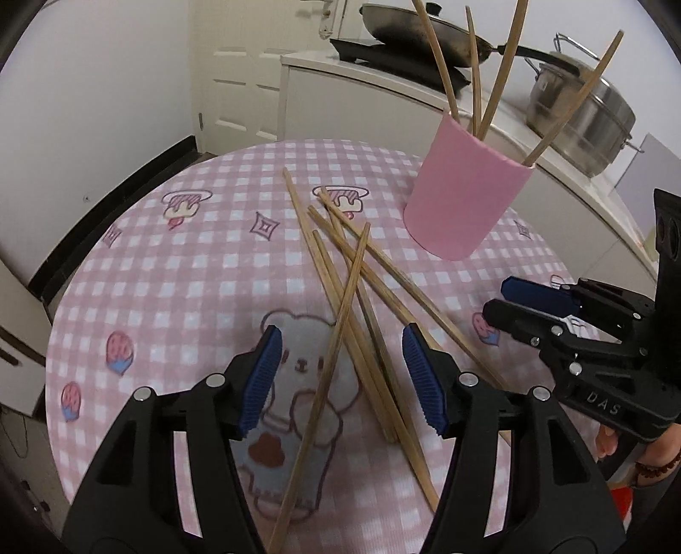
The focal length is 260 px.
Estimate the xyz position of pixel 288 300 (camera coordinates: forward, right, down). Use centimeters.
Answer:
(17.3, -3.6, 2.5)

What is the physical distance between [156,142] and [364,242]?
1.560m

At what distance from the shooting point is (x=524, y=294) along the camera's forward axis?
14.6 centimetres

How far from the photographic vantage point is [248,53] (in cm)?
83.5

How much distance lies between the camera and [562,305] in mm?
125

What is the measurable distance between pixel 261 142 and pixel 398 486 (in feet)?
4.556

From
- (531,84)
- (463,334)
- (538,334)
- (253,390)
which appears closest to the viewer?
(253,390)

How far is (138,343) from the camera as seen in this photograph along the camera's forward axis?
5.12 inches

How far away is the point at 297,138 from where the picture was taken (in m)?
0.516

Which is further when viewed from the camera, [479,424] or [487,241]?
[487,241]

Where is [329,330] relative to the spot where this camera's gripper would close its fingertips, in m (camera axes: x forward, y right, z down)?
(0.035, -0.009, 0.009)

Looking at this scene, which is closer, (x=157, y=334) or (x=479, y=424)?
(x=479, y=424)

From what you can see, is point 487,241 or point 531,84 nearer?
point 487,241

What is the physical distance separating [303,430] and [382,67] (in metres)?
0.558

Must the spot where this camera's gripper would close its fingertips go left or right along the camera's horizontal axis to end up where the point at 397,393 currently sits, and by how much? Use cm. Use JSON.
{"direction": "right", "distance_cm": 3.4}

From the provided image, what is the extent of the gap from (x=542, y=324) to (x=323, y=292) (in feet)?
0.464

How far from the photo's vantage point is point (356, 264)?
0.633ft

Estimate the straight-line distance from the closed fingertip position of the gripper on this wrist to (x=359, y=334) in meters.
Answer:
0.038

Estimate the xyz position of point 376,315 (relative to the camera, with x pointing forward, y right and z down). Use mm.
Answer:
(178, 23, 36)

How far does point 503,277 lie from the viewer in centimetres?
22.2

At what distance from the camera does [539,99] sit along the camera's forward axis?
382 millimetres

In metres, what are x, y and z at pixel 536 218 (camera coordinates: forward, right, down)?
(0.393, 0.363, -0.084)

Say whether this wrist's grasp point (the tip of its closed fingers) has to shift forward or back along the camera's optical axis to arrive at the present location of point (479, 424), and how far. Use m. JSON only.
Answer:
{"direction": "back", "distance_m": 0.077}

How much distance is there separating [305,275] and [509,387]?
0.180 m

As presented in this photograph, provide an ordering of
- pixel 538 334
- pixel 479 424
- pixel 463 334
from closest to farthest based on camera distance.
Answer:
pixel 479 424 < pixel 538 334 < pixel 463 334

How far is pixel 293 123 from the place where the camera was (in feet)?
1.615

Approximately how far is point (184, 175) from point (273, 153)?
0.103m
